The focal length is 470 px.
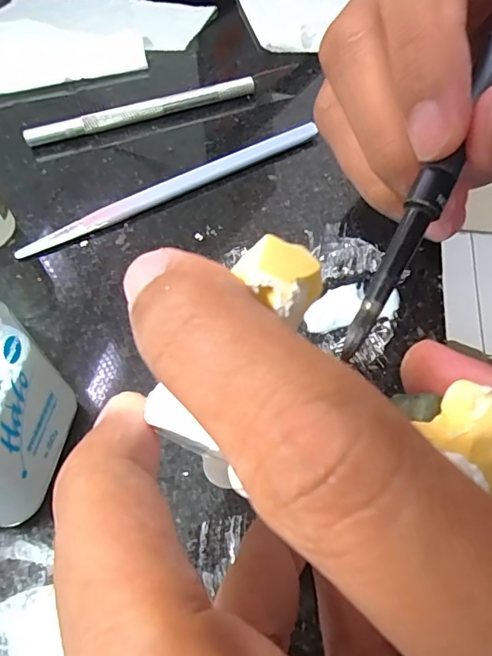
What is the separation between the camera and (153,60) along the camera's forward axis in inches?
10.99

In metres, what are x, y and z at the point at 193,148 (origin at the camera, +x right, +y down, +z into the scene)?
(-0.025, -0.084, 0.222)

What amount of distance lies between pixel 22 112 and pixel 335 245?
21.0cm

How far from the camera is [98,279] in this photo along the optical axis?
0.17m

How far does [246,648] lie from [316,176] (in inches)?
7.25

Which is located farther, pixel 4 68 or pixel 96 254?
pixel 4 68

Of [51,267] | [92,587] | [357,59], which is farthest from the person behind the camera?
[51,267]

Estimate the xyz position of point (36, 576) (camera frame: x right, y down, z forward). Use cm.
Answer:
(-5.1, 6.1, 11.6)

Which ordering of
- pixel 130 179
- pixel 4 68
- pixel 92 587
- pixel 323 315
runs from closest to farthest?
pixel 92 587, pixel 323 315, pixel 130 179, pixel 4 68

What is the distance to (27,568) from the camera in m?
0.12

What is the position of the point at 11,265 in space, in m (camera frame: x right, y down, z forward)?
(-0.091, -0.024, 0.183)

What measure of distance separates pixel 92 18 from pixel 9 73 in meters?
0.08

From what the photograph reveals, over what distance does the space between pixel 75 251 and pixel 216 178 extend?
0.07 metres

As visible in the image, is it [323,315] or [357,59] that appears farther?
[323,315]

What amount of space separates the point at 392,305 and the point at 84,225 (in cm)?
12.3

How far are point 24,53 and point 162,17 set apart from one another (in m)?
0.11

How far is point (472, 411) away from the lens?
0.09m

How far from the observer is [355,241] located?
177 millimetres

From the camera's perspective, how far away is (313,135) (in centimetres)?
21.5

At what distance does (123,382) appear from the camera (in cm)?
14.8

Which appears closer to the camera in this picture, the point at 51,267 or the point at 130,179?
the point at 51,267

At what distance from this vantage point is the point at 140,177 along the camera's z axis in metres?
0.21

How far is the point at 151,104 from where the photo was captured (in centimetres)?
23.4
